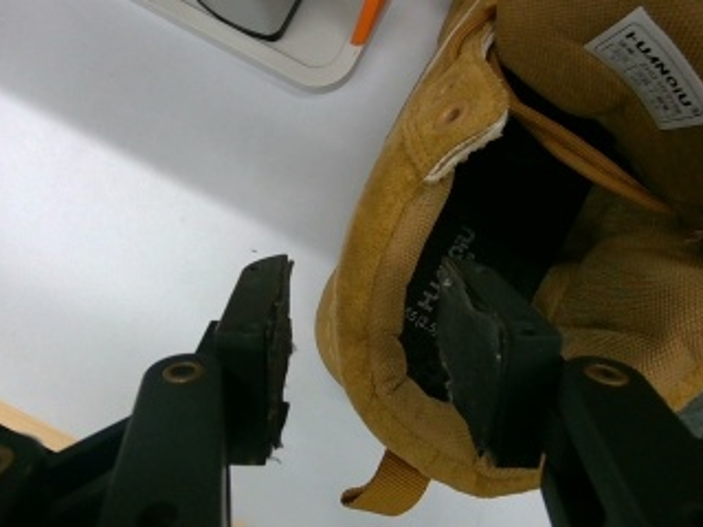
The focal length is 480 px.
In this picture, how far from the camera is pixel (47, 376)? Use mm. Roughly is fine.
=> Pixel (47, 376) sits about 265 millimetres away.
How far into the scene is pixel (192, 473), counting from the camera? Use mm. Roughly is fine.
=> About 51 millimetres.
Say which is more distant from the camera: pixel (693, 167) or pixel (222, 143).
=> I think pixel (222, 143).
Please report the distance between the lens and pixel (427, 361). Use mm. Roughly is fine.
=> Roughly 215 millimetres from the viewpoint.
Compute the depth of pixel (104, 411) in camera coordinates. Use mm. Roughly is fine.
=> Roughly 267 millimetres.
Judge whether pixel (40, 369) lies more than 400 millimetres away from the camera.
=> no
